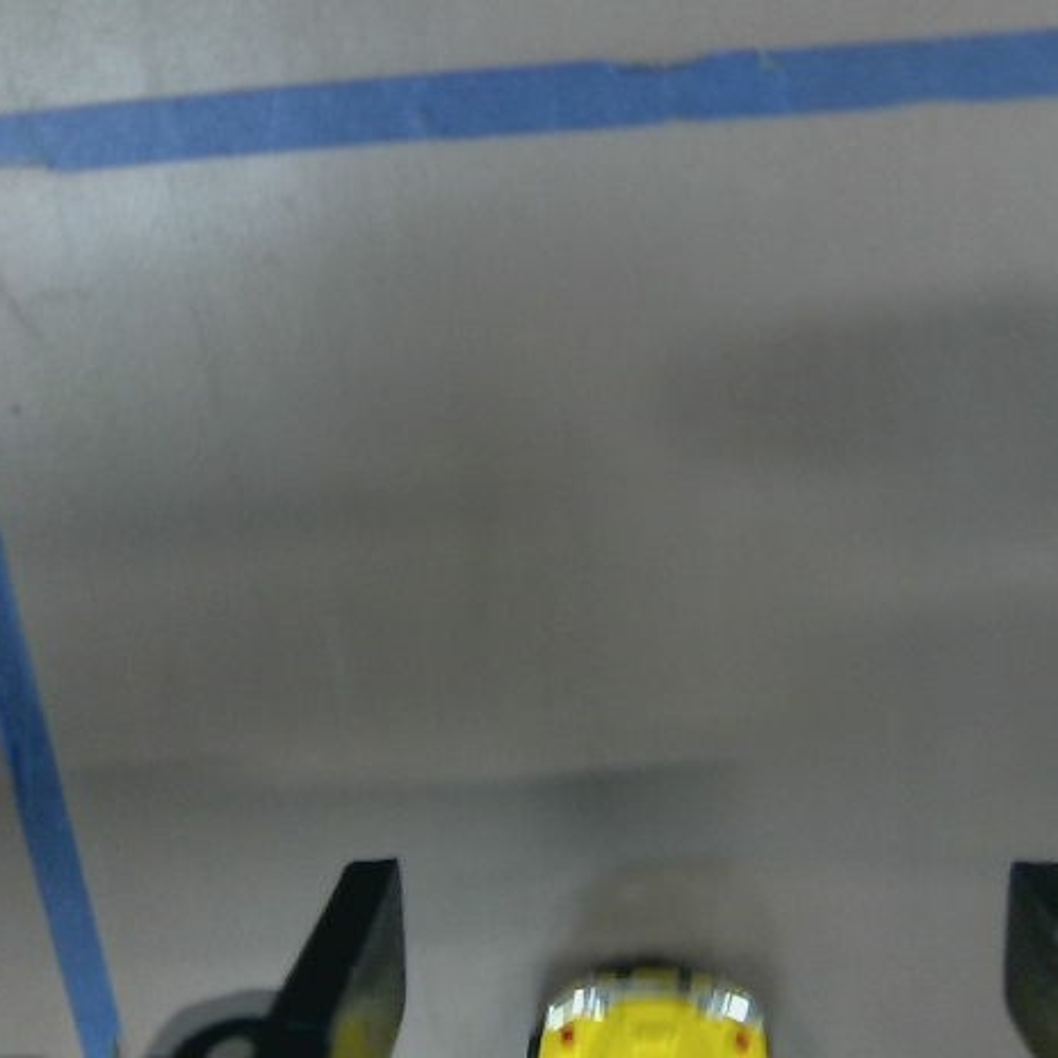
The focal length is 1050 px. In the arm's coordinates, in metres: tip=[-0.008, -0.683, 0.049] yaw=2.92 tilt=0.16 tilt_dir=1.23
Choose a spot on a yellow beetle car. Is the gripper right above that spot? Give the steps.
Yellow beetle car: pixel (632, 1011)
Going straight down, the gripper lands at: (681, 733)
Gap right in the picture ~ -0.010 m
Gap up in the picture ~ -0.055 m
Picture right, in the arm's axes = (cos(yaw), sin(yaw)) = (cos(2.92), sin(2.92)) = (-0.976, 0.220)
Picture up, in the arm's axes = (-sin(yaw), cos(yaw)) = (-0.220, -0.976)
Move = gap right * picture right + gap up * picture up = -0.010 * (-0.976, 0.220) + (-0.055) * (-0.220, -0.976) = (0.022, 0.051) m
Goal = tip + move = (-0.008, -0.683) + (0.022, 0.051) = (0.014, -0.632) m
Length of the move = sqrt(0.022**2 + 0.051**2) = 0.056 m
Lined up (within 0.02 m)? 0.056 >= 0.02, so no
